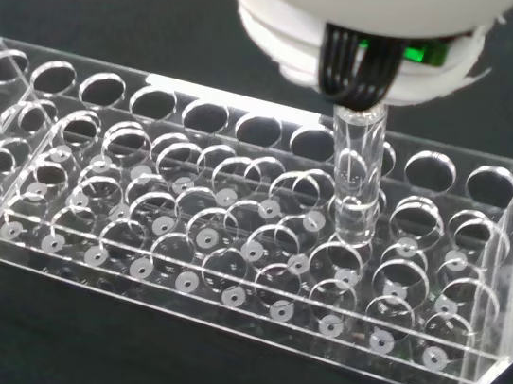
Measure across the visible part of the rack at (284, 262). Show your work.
Actual size ≈ 10.5 cm
Edge pixels: (217, 326), (287, 107)
Size in pixels = √((287 − 217)² + (326 − 107)²) = 230 px
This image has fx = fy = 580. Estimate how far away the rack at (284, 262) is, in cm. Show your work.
Depth = focal length × actual size / size in pixels = 580 × 10.5 / 230 = 26.5 cm
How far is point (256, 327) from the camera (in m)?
0.265
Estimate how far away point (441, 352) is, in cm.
25.7
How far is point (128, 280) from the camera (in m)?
0.276
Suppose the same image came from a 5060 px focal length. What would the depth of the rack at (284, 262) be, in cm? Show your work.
Depth = focal length × actual size / size in pixels = 5060 × 10.5 / 230 = 231.0 cm
